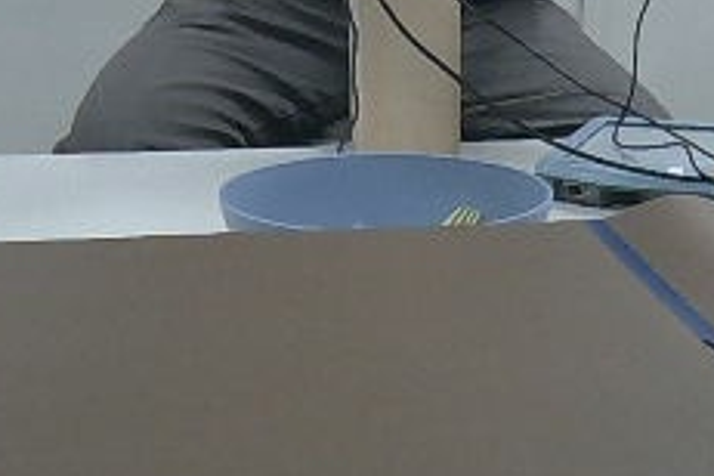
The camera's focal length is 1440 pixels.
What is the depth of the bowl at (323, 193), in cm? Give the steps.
Actual size ~ 20.0 cm
Edges: (220, 194), (548, 185)
Apparent size = sqrt((548 - 220)**2 + (194 - 185)**2) = 328 px
Distance = focal length * actual size / apparent size = 1440 * 20.0 / 328 = 87.8 cm
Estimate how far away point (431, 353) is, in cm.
58.1
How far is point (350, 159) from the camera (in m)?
0.94
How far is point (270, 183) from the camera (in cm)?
89.4
